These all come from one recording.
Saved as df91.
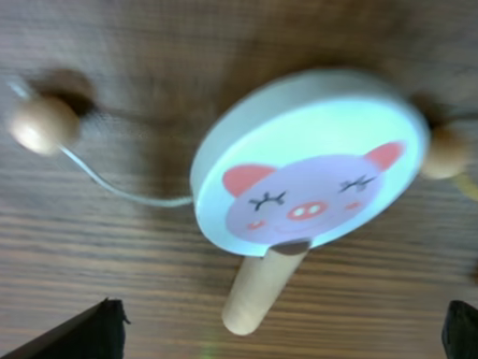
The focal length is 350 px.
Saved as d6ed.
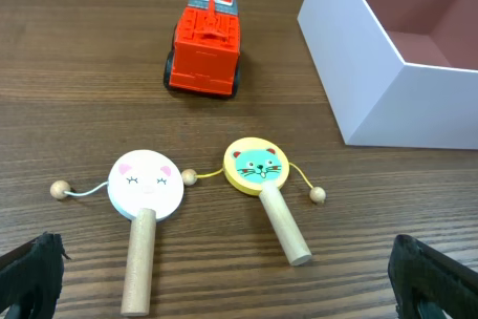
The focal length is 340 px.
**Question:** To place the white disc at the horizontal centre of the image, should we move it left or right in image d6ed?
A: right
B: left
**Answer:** A

